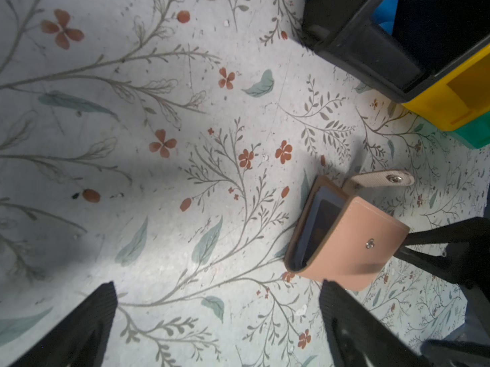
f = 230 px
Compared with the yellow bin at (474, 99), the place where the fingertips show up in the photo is lower.
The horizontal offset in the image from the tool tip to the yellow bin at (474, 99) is 263 mm to the right.
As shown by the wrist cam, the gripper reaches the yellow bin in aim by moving up.
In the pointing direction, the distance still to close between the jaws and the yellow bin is 171 mm.
